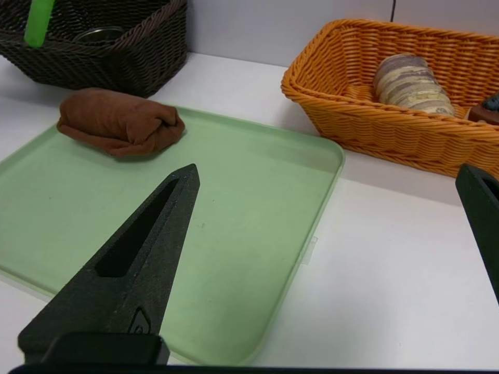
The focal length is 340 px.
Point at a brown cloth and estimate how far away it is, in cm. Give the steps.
Location: (127, 125)
Opposite edges: (60, 109), (178, 140)
Span in pixels = √((178 - 60)² + (140 - 109)²) = 122 px
Real span ≈ 13.7 cm
Depth = focal length × real span / span in pixels = 340 × 13.7 / 122 = 38.2 cm
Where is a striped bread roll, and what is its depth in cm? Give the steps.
Location: (406, 86)
Opposite edges: (376, 75), (442, 88)
Span in pixels = √((442 - 376)² + (88 - 75)²) = 67 px
Real span ≈ 8.2 cm
Depth = focal length × real span / span in pixels = 340 × 8.2 / 67 = 41.6 cm
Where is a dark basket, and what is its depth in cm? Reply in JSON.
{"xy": [129, 65], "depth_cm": 44.2}
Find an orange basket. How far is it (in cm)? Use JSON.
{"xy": [478, 63], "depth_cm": 41.3}
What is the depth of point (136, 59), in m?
0.444
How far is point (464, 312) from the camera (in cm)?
26.9
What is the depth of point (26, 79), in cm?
55.4
